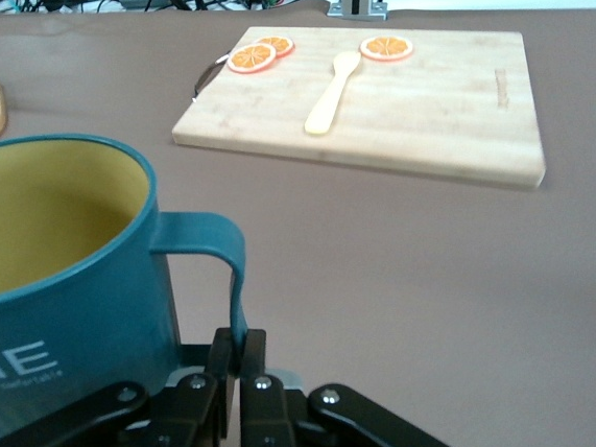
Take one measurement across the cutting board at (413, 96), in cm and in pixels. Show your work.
True span ≈ 32.2 cm
Endpoints: (218, 74), (534, 111)
Apparent span = √((534 - 218)² + (111 - 74)²) = 318 px
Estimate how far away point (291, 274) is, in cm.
29.6
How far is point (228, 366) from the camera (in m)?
0.138
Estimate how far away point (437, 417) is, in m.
0.222
